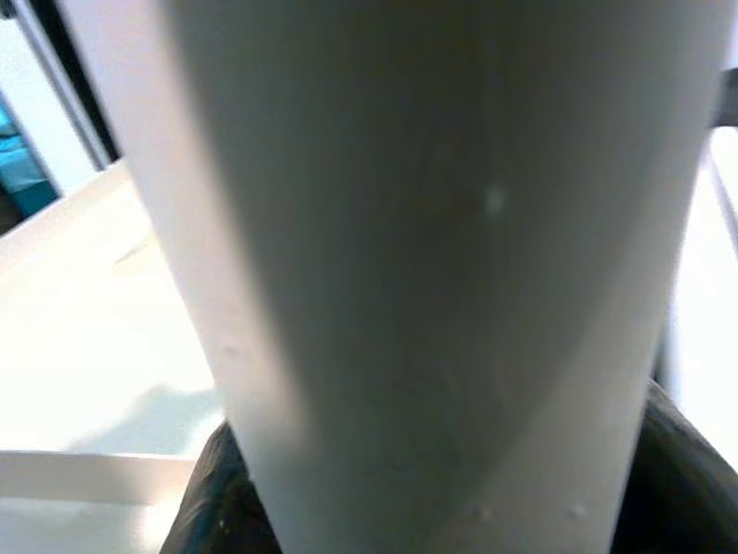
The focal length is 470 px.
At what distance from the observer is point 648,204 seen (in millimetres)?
68

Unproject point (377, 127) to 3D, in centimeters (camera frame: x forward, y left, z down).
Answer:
(3.8, -0.1, -1.2)

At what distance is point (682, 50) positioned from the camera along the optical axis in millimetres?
51

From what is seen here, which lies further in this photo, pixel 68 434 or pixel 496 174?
pixel 68 434

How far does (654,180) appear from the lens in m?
0.072

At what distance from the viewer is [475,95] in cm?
3.8

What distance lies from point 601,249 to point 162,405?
21.5 centimetres

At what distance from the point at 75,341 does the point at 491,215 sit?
282 mm

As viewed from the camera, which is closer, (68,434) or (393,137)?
(393,137)

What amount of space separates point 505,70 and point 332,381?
3.4cm

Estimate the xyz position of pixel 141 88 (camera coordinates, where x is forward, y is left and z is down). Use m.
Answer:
(0.046, 0.023, -0.018)

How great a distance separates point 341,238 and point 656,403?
54mm

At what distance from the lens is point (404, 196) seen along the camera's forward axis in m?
0.041

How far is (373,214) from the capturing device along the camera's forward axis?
41 mm

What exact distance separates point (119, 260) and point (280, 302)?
315 mm

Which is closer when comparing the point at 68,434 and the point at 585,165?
the point at 585,165

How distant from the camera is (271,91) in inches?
1.52

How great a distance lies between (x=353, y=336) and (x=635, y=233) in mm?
38

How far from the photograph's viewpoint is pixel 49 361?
243 millimetres

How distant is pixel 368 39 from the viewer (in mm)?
36

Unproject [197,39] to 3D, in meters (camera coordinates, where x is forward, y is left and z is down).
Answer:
(0.039, 0.015, -0.020)
